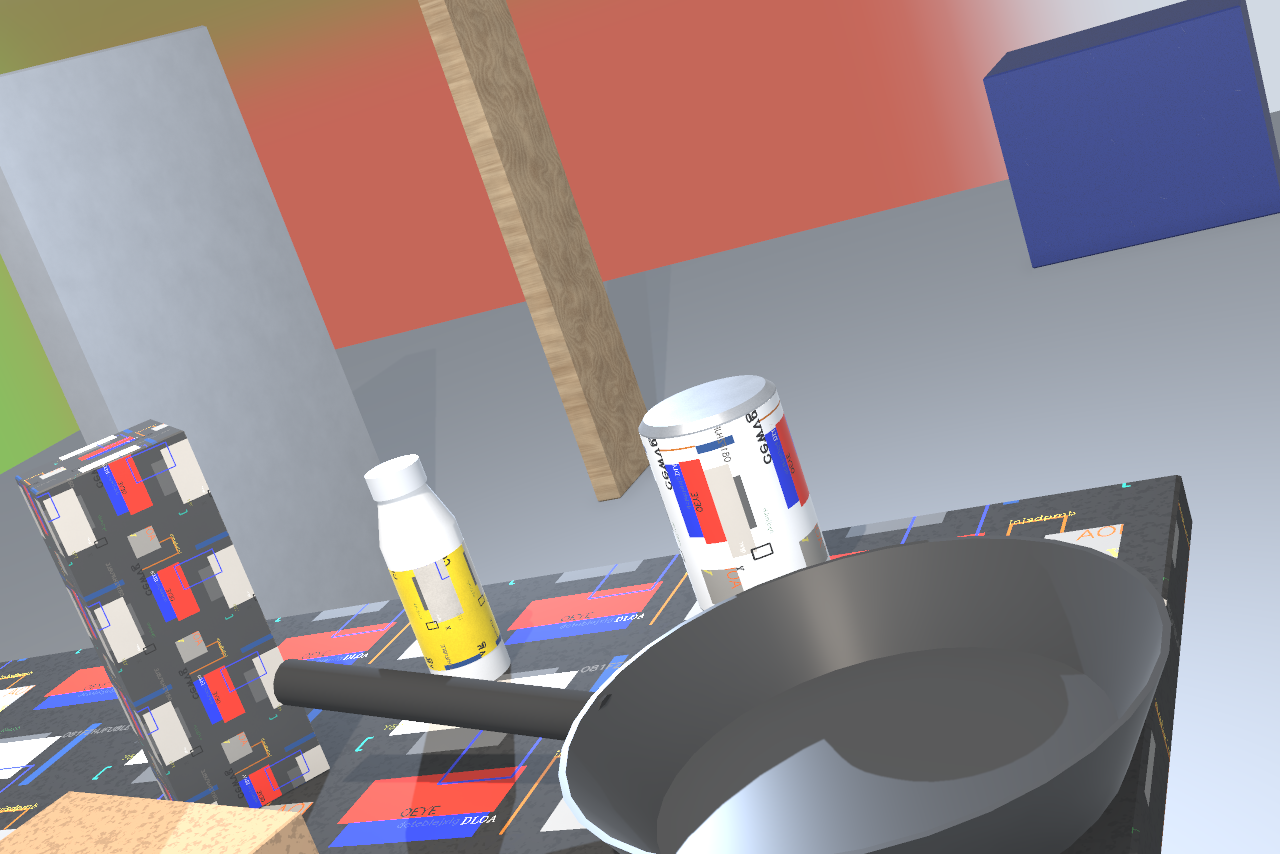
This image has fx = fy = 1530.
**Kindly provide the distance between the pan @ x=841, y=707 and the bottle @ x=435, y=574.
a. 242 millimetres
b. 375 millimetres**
a

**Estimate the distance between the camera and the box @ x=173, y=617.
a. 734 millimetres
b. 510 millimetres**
a

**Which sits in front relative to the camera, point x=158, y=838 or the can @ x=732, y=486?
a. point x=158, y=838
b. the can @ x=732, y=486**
a

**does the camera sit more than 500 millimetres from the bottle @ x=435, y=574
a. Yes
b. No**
a

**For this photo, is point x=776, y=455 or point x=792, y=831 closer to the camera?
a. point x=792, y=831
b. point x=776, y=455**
a

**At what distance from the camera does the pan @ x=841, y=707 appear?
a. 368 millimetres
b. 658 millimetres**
b

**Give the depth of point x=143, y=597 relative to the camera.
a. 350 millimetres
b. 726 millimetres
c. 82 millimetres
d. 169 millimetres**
b

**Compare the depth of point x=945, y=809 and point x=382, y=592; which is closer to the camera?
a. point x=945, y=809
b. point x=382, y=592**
a

